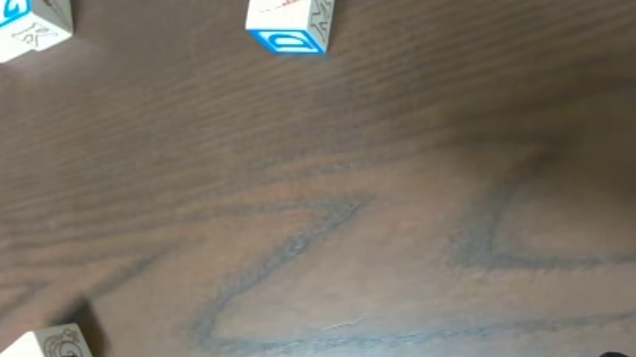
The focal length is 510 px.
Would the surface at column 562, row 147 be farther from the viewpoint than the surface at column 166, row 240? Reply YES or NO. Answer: NO.
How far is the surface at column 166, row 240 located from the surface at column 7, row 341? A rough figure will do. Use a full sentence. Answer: The vector from the surface at column 166, row 240 to the surface at column 7, row 341 has a length of 0.12 m.
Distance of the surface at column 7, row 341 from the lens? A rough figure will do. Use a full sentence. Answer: Along the camera's viewing axis, the surface at column 7, row 341 is 0.30 m out.
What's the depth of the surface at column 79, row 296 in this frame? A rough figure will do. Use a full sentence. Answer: From the viewpoint of this photo, the surface at column 79, row 296 is 0.28 m away.
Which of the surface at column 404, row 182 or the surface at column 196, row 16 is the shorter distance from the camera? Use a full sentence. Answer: Between the surface at column 404, row 182 and the surface at column 196, row 16, the one more in the foreground is the surface at column 404, row 182.
